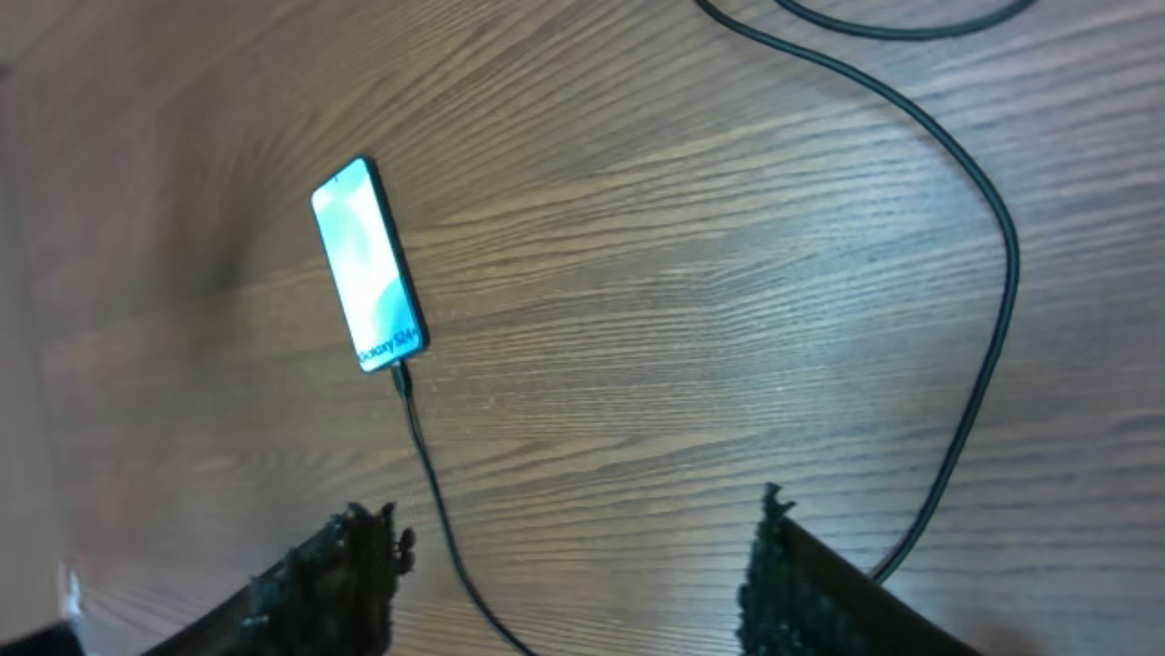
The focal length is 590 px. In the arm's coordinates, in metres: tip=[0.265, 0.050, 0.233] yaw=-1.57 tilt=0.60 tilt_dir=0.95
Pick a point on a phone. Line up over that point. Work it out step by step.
Phone: at (350, 203)
Going straight down, the gripper lands at: (806, 354)
Gap right in the picture ≈ -0.340 m
Gap up in the picture ≈ 0.094 m
Picture right, in the arm's axes = (cos(yaw), sin(yaw)) = (cos(-1.57), sin(-1.57)) = (0.001, -1.000)
Picture up, in the arm's axes = (-sin(yaw), cos(yaw)) = (1.000, 0.001)
Move = gap right * picture right + gap up * picture up = -0.340 * (0.001, -1.000) + 0.094 * (1.000, 0.001) = (0.094, 0.340) m
New position = tip + move = (0.265, 0.050) + (0.094, 0.340) = (0.359, 0.390) m
Distance to move = sqrt(0.094^2 + 0.340^2) = 0.353 m
Lined up already (within 0.02 m)? 0.353 >= 0.02, so no
